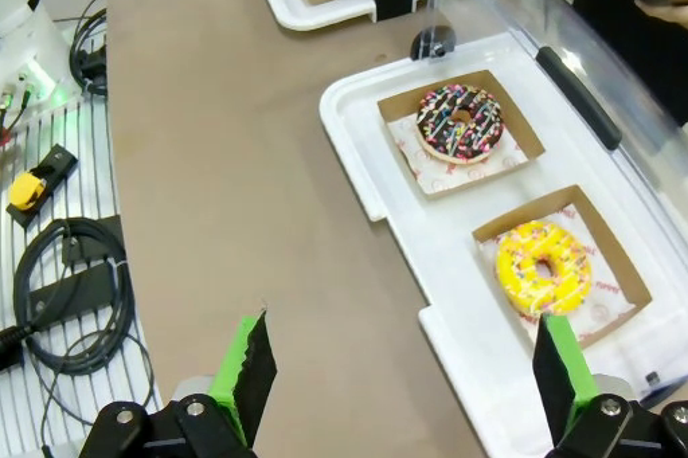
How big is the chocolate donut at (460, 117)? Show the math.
True size ≈ 9.2 cm
Edges: (417, 124), (503, 124)
Size in the image = 503 - 417 = 86 px
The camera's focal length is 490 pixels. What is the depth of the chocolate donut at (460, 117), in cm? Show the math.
Distance from the camera = focal length × true size / size in the image = 490 × 9.2 / 86 = 52.4 cm
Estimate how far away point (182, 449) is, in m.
0.089
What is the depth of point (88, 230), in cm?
61.5
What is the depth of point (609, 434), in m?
0.082
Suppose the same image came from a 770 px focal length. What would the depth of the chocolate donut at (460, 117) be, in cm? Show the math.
Distance from the camera = focal length × true size / size in the image = 770 × 9.2 / 86 = 82.4 cm
